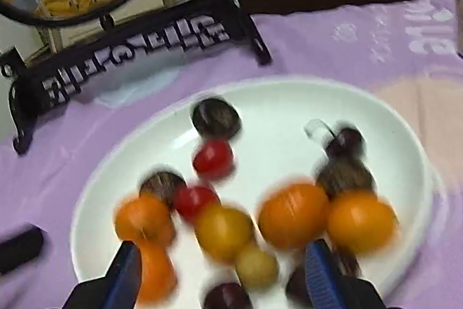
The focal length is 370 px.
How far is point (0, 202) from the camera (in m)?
0.395
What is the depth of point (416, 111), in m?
0.297
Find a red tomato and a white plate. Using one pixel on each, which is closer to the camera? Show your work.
Red tomato: at (189, 200), depth ≈ 25.1 cm
White plate: at (272, 146), depth ≈ 31.3 cm
Depths: 25.1 < 31.3
Answer: red tomato
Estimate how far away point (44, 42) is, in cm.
142.5
